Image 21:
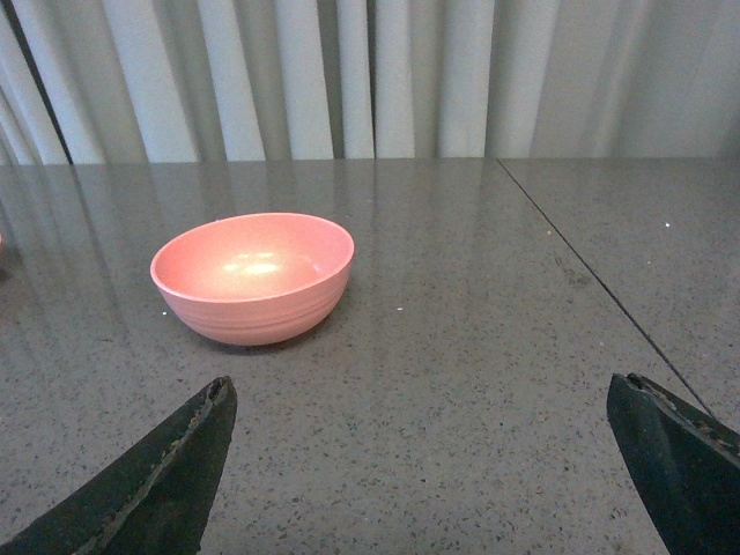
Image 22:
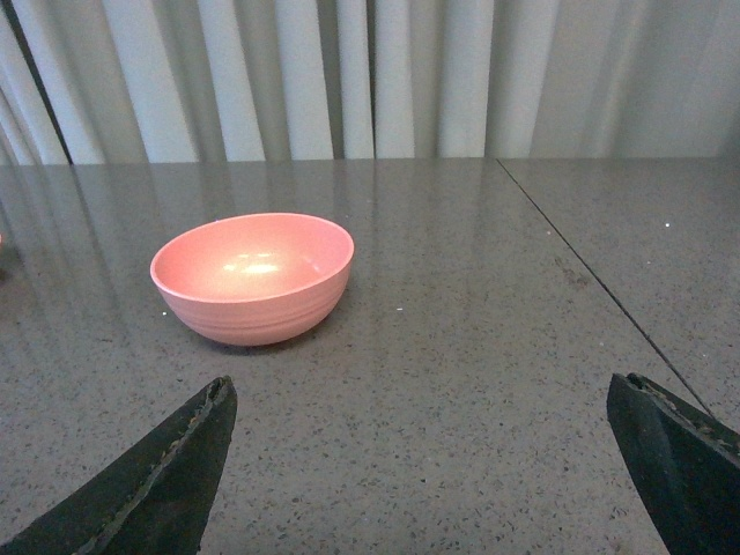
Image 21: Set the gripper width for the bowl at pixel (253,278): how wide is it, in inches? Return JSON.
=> {"value_in": 4.6}
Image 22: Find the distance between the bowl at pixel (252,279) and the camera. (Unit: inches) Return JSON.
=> {"value_in": 14.8}
